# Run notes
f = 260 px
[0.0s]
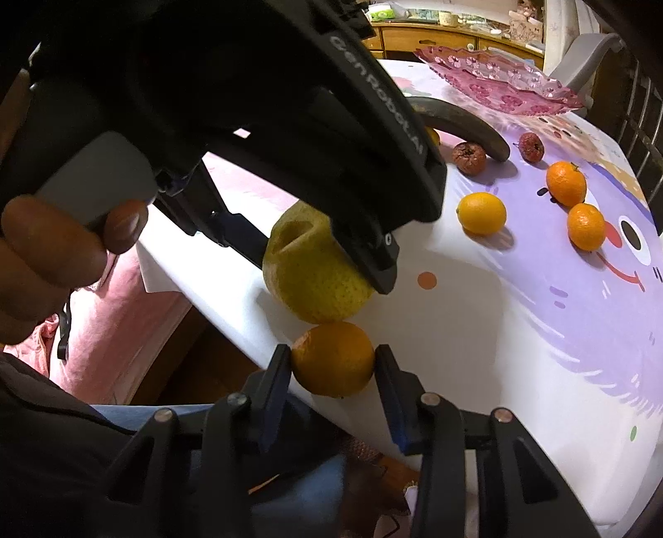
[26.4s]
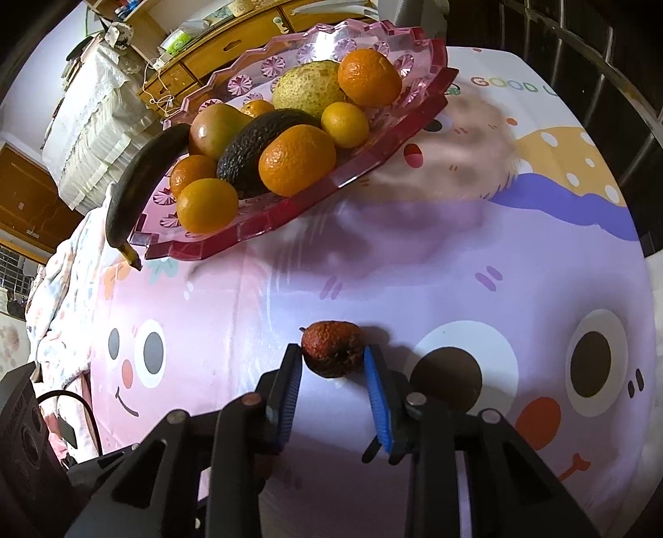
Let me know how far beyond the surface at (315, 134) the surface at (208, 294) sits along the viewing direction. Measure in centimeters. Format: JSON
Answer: {"value_cm": 8}
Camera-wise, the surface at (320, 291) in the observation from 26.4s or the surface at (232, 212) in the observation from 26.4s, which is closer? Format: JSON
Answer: {"value": "surface at (232, 212) in the observation from 26.4s"}
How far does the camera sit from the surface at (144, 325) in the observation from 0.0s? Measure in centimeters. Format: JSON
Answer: {"value_cm": 51}
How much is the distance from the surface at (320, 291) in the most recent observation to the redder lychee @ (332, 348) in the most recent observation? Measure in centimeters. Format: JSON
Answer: {"value_cm": 5}
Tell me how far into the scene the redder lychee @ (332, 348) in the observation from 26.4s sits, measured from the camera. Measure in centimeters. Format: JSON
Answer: {"value_cm": 12}
